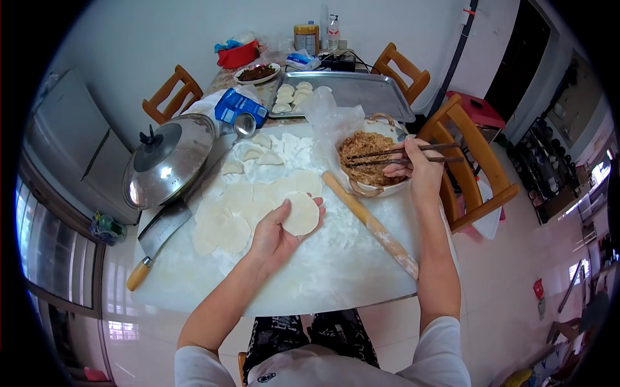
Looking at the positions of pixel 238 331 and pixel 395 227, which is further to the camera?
pixel 238 331

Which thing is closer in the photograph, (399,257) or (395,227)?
(399,257)

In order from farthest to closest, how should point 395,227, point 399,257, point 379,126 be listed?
point 379,126, point 395,227, point 399,257

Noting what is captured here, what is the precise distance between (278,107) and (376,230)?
47.4cm

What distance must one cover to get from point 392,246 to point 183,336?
412mm

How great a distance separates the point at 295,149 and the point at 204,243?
30.5 cm

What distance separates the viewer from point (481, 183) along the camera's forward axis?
1.024 meters

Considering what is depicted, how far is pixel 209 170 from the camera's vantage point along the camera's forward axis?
1.435 ft

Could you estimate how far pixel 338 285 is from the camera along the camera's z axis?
0.323 metres

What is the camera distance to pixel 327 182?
1.356ft

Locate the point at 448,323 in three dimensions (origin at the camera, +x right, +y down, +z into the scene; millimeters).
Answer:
(209, 197, 230)

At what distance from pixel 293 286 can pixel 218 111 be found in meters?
0.479

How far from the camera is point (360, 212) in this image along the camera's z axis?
37.5 cm

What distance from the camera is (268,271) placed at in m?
0.290

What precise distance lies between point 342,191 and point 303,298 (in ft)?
0.697

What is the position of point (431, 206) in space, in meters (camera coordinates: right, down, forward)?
(0.160, 0.004, 0.257)

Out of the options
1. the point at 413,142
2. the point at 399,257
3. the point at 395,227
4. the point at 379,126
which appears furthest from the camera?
the point at 379,126

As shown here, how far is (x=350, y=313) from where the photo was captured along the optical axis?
549mm

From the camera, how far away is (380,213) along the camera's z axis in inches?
15.45

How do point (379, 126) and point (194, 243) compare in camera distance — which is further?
point (379, 126)

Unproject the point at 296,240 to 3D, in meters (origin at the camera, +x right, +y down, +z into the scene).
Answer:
(-0.043, 0.063, 0.340)

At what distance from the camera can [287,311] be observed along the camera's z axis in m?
0.302

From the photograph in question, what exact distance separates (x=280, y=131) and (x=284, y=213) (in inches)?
11.33
